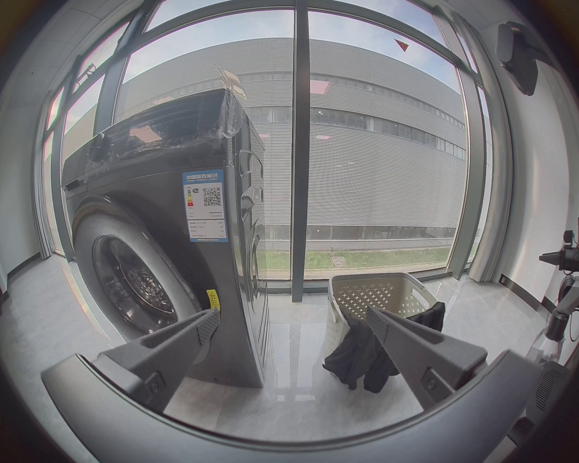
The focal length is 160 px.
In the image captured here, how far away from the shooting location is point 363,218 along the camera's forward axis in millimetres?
914

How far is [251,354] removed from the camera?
0.33m

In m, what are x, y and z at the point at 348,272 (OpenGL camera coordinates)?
(0.417, -0.288, -1.036)

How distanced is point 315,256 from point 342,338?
2.033ft

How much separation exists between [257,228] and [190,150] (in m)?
0.28

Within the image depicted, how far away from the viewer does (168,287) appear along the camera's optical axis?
0.22 metres

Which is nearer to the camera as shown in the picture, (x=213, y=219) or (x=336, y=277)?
(x=213, y=219)

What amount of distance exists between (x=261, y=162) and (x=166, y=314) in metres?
0.56

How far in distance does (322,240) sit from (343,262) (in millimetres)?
231

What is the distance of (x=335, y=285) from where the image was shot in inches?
22.50

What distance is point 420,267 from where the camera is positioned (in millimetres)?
1052

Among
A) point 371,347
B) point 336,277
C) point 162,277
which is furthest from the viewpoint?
point 336,277

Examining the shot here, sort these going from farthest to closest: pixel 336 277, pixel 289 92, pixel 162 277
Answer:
1. pixel 289 92
2. pixel 336 277
3. pixel 162 277

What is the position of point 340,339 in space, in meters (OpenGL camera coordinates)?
(0.152, -0.320, -0.396)

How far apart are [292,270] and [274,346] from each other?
388 millimetres

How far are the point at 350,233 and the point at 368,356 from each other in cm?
73.0

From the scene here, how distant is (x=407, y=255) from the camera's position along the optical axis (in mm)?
1011

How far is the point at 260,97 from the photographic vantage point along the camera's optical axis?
68.6cm

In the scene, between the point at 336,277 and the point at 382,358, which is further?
the point at 336,277

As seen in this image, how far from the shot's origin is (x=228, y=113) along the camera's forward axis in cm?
17.9

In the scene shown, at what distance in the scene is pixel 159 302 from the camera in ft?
1.30

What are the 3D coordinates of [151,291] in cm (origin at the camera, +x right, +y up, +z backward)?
(-43.4, -19.0, -37.8)

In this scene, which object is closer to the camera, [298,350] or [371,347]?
[371,347]
